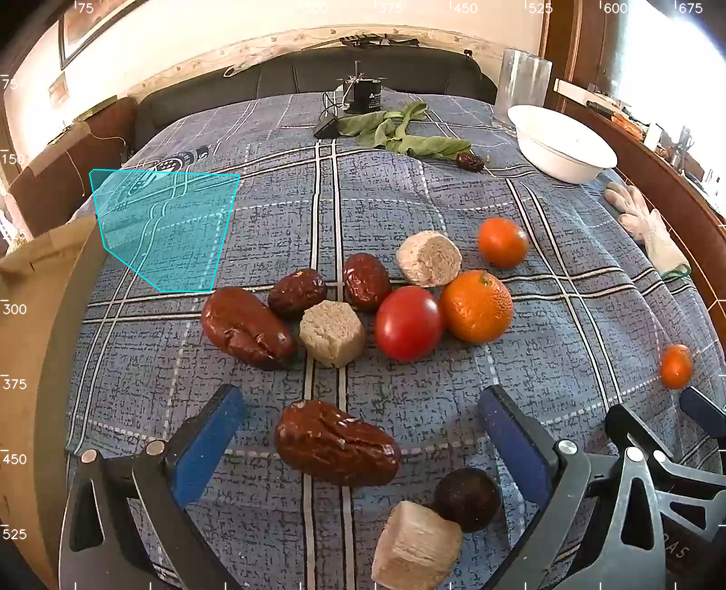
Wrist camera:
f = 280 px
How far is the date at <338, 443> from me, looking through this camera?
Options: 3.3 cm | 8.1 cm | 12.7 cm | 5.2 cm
8.1 cm

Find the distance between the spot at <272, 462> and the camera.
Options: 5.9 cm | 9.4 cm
9.4 cm

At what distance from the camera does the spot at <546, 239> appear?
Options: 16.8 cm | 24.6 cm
16.8 cm

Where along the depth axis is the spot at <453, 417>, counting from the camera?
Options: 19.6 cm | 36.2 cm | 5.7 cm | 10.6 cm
10.6 cm

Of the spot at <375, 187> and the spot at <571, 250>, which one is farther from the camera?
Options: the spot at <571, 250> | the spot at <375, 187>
the spot at <375, 187>

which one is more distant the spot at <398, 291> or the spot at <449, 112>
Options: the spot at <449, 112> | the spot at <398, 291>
the spot at <449, 112>

